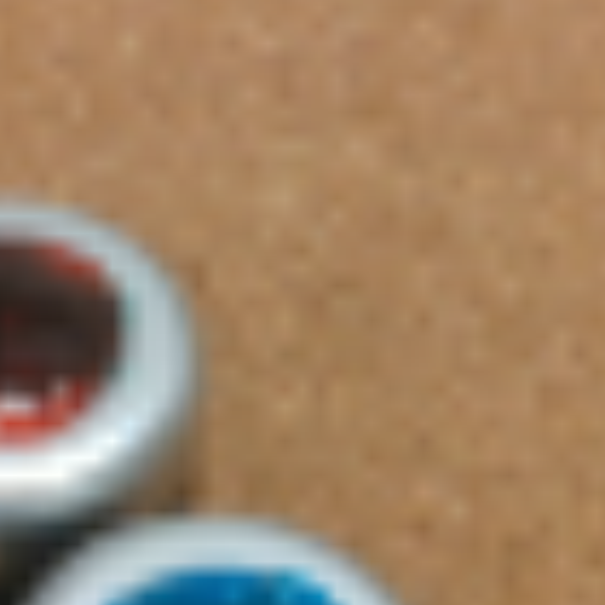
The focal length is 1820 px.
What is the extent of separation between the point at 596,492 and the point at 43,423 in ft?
0.36

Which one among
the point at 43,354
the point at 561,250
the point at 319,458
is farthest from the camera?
the point at 561,250

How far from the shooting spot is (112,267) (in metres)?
0.31

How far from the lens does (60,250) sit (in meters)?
0.31

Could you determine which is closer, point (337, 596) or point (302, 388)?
point (337, 596)

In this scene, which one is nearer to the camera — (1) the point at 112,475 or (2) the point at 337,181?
(1) the point at 112,475

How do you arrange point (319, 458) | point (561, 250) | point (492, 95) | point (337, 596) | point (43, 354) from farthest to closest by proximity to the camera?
point (492, 95), point (561, 250), point (319, 458), point (43, 354), point (337, 596)

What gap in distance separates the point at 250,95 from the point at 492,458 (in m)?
0.10

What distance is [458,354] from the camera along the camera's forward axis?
1.168 ft

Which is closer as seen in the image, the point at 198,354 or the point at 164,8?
the point at 198,354

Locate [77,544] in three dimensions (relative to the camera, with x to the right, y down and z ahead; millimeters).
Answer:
(-36, 39, 289)

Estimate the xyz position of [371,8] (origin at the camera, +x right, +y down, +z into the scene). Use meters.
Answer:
(0.016, -0.067, 0.419)

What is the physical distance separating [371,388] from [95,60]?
0.10 meters

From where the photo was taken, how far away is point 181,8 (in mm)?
413

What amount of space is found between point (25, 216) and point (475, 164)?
114mm

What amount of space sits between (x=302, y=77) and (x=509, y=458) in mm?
107

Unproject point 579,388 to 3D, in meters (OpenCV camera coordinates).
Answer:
(0.054, 0.017, 0.354)

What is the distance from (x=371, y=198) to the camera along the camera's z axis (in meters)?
0.38

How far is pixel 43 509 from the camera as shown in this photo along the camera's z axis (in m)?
0.28

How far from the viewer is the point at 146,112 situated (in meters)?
0.39

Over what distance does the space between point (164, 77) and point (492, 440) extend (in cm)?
11.4

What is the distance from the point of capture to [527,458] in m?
0.34

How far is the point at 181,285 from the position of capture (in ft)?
1.18
